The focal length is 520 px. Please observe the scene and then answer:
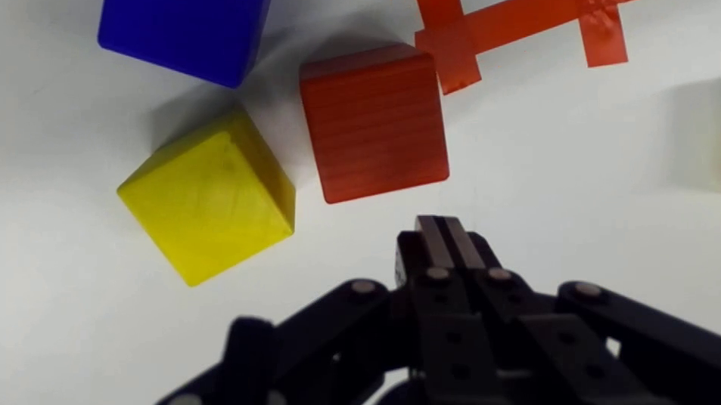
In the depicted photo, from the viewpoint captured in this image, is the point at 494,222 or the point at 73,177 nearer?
the point at 73,177

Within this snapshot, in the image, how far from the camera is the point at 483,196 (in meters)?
0.259

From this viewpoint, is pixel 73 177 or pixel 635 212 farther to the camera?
pixel 635 212

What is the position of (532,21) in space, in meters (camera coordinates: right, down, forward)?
(0.077, -0.081, 0.232)

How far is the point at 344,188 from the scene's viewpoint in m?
0.199

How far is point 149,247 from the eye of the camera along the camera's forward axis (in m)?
0.250

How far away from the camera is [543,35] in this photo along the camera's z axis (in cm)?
23.5

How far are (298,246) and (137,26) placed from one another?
0.128m

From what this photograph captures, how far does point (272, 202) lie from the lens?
19.7 centimetres

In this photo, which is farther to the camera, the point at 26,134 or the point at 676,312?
the point at 676,312

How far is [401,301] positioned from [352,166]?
0.264 feet

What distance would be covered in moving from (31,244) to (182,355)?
0.307 ft

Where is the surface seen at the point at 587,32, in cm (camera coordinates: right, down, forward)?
(10.2, -7.7, 23.7)

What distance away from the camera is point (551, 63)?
0.786 feet

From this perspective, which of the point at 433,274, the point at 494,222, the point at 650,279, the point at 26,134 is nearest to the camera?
the point at 433,274

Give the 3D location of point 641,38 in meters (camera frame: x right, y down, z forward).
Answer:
(0.128, -0.075, 0.240)

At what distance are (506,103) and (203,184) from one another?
143 millimetres

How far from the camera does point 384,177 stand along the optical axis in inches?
7.81

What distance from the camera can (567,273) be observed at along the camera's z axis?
0.917ft

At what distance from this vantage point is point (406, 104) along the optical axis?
0.188 meters

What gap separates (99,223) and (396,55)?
0.161 metres

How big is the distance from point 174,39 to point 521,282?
5.29 inches

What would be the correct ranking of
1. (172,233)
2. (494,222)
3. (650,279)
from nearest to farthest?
(172,233) < (494,222) < (650,279)
